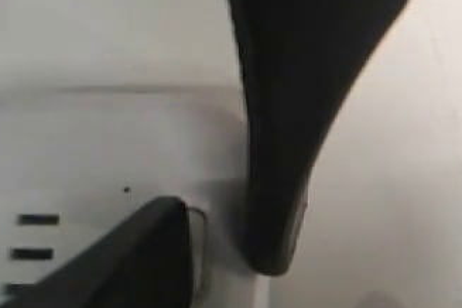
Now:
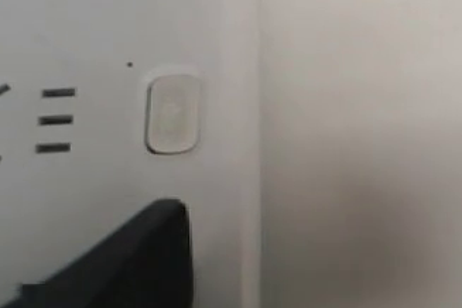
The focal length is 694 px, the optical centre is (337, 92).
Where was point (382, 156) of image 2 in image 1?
out of view
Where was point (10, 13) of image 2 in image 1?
out of view
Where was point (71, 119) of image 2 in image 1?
out of view
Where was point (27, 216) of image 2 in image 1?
out of view
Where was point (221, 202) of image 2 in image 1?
out of view
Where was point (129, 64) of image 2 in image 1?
out of view
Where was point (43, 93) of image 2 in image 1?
out of view
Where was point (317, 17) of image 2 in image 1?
out of view
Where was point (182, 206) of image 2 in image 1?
on the gripper
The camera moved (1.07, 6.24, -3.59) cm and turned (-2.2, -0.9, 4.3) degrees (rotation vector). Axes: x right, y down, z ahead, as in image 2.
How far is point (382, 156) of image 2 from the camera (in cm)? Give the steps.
Match in image 1: out of view, so can't triangulate
Estimated depth ≈ 17.8 cm
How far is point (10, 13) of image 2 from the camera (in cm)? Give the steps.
Match in image 1: out of view, so can't triangulate
Estimated depth ≈ 16.3 cm
